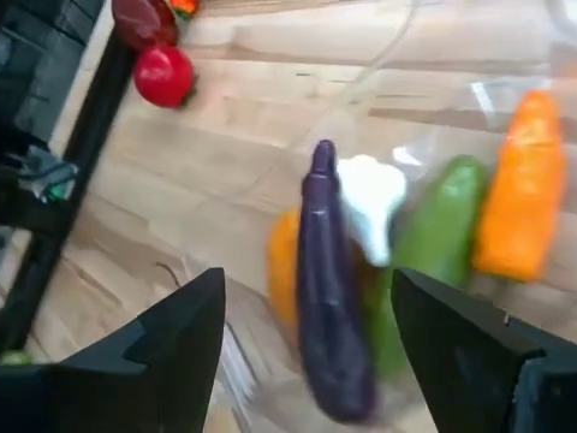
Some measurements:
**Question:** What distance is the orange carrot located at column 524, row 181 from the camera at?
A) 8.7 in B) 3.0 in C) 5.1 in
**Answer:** A) 8.7 in

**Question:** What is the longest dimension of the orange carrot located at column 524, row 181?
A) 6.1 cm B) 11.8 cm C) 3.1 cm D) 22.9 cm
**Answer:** B) 11.8 cm

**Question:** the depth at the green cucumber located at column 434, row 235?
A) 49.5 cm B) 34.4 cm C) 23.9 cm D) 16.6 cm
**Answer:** C) 23.9 cm

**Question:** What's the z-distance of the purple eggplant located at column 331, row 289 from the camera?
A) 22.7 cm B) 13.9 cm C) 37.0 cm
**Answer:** A) 22.7 cm

